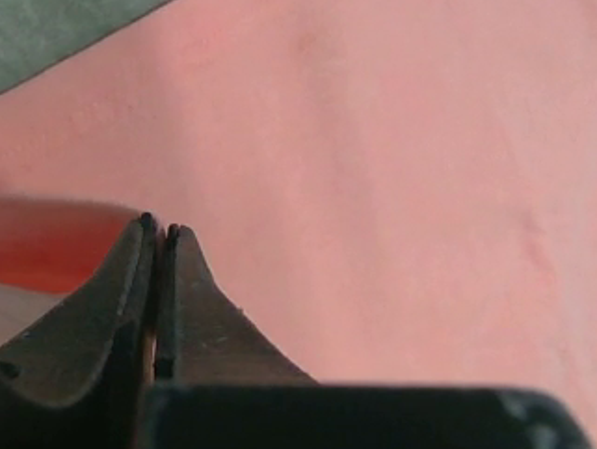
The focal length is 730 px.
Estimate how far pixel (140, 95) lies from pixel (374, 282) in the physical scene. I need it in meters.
Around 0.140m
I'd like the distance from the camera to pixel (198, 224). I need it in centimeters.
Around 26.3cm
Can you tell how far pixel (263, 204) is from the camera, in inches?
Around 10.9in
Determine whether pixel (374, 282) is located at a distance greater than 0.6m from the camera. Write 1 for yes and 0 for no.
0
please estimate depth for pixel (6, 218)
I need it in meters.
Around 0.220m
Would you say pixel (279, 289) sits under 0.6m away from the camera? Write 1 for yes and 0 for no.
1
